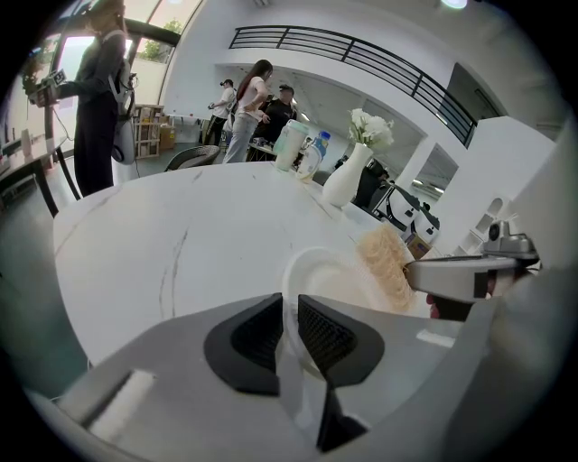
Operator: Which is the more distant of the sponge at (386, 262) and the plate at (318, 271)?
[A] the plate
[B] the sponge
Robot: A
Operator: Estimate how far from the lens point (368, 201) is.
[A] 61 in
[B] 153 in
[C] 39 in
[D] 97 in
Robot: A
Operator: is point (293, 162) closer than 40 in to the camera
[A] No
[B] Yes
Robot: B
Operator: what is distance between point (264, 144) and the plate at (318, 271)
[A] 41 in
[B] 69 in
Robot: B
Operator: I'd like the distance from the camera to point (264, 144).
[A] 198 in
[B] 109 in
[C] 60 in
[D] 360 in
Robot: C
